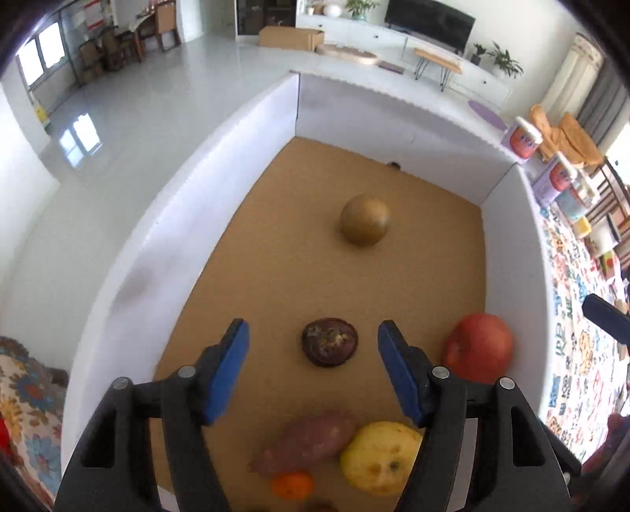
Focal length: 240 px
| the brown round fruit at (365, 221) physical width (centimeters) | 4.2 |
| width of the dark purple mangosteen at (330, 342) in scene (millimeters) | 39 |
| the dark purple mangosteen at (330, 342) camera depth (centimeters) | 15.2 |
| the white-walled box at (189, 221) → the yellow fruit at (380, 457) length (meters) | 0.200 |
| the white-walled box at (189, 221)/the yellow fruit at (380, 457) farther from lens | white-walled box |
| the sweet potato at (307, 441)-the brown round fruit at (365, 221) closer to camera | sweet potato |
